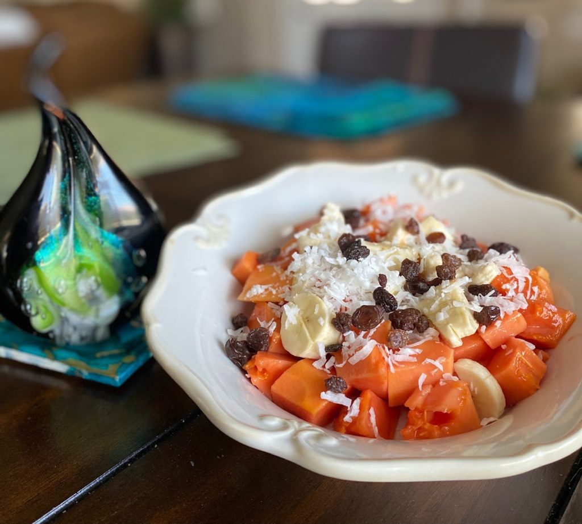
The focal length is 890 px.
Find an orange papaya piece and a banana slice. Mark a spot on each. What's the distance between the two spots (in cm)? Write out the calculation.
Orange papaya piece: pixel (305, 393), depth ≈ 43.2 cm
Banana slice: pixel (307, 326), depth ≈ 45.1 cm
Gap in the image plane ≈ 3.1 cm
Depth gap = 45.1 − 43.2 = 1.9 cm
Straight-line distance = √(gap in the image plane² + depth gap²) = √(3.1² + 1.9²) = 3.6 cm
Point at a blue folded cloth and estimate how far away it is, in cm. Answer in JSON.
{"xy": [313, 104], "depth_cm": 100.9}
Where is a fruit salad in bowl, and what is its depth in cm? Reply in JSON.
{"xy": [394, 323], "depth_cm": 45.2}
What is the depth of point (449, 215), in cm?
57.5
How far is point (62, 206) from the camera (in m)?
0.483
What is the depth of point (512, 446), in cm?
38.4
